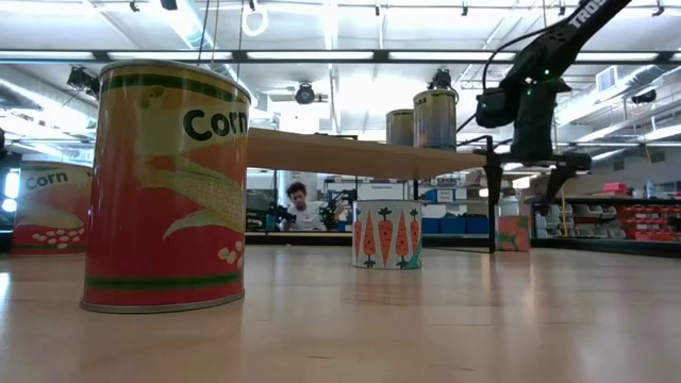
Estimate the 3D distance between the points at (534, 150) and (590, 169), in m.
0.08
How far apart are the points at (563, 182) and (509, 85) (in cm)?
19.0
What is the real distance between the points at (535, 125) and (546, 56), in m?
0.11
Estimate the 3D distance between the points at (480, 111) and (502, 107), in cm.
4.6
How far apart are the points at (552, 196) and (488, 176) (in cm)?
10.3
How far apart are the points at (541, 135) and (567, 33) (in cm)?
16.2
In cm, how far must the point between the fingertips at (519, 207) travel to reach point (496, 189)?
4.9
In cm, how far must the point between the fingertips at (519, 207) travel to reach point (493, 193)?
4.9
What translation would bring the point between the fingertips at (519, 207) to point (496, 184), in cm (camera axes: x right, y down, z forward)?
-3.2, -4.1, 2.0
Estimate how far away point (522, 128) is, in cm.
58.4
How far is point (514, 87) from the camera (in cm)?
62.3
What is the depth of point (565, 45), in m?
0.55
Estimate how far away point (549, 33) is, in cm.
56.3
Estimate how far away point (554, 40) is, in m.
0.55
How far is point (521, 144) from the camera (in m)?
0.58
